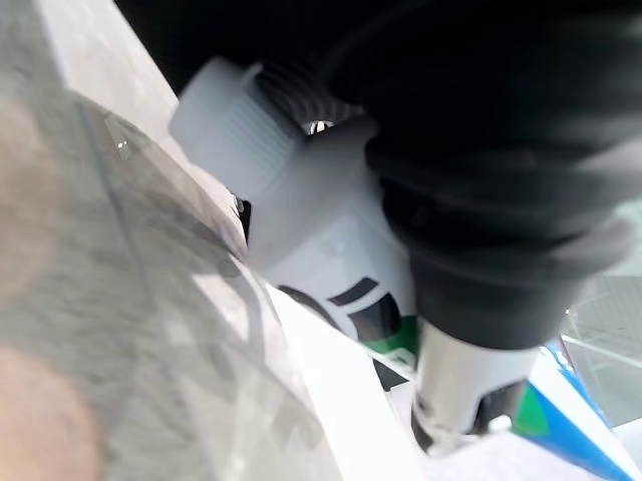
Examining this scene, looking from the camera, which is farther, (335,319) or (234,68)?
(335,319)

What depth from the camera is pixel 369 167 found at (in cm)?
6.6

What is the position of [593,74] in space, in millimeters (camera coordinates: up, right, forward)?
(25, 35, 42)

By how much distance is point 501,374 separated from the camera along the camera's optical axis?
0.076 meters

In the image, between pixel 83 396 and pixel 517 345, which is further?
pixel 83 396

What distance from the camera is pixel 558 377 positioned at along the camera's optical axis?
0.322 feet

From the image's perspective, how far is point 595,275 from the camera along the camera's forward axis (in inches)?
2.38

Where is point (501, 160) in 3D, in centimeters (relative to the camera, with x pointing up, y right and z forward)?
(1.5, 2.6, 4.9)

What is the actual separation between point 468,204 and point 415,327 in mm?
43

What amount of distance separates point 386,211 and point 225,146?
0.039m

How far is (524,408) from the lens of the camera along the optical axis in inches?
3.79

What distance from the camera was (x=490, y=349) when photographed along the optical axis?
7.1cm

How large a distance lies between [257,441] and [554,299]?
0.436 ft

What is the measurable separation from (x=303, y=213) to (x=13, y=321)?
0.099 meters

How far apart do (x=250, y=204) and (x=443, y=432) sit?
88mm

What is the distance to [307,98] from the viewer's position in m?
0.081

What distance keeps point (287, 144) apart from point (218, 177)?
1.9cm

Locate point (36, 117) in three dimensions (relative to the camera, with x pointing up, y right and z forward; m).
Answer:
(0.052, -0.107, 0.112)

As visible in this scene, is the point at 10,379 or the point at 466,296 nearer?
the point at 466,296

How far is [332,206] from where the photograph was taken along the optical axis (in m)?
0.068

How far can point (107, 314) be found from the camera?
11.0cm
